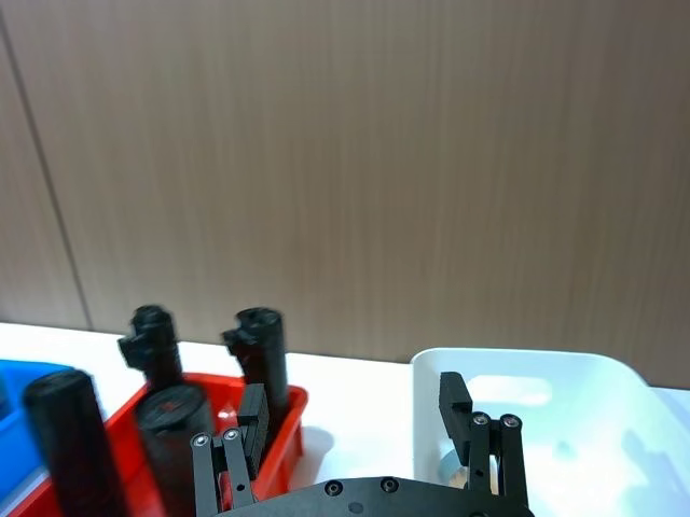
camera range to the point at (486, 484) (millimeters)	119
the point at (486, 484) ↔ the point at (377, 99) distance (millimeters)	433
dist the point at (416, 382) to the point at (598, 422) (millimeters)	177
